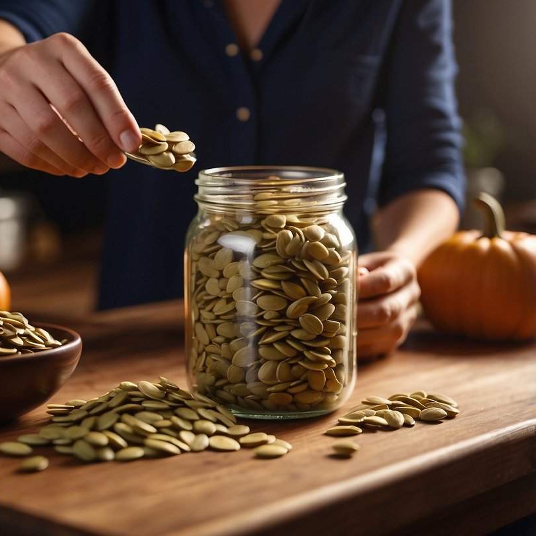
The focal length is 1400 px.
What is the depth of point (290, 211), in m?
0.912
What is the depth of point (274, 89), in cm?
132.5
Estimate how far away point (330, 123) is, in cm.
134.8
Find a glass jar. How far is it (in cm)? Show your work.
Pixel: (270, 291)
Opposite edges: (266, 166), (275, 417)
Size in the image = sqrt((275 - 266)^2 + (417 - 166)^2) = 251 px
Actual size: about 16.3 cm
Distance = focal length * actual size / size in the image = 1400 * 16.3 / 251 = 90.9 cm
